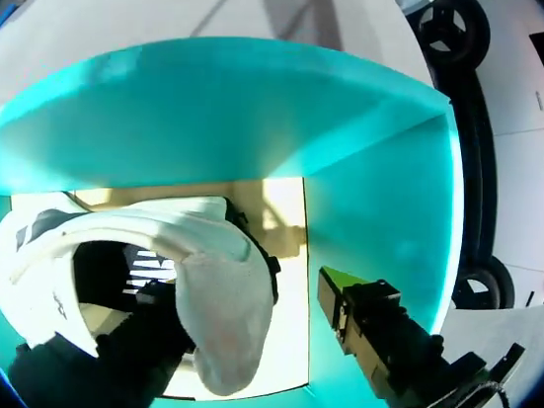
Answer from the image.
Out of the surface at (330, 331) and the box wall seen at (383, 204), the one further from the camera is the surface at (330, 331).
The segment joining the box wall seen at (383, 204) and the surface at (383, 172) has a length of 1.5 centimeters.
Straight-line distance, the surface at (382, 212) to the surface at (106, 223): 12.6 centimeters.
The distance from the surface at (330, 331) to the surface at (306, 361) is 9.2 centimeters.
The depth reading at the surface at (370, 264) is 10.1 centimeters.
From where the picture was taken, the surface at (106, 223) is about 6.9 centimeters away.
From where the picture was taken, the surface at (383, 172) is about 8.6 centimeters away.
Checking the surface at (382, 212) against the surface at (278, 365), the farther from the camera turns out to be the surface at (278, 365).
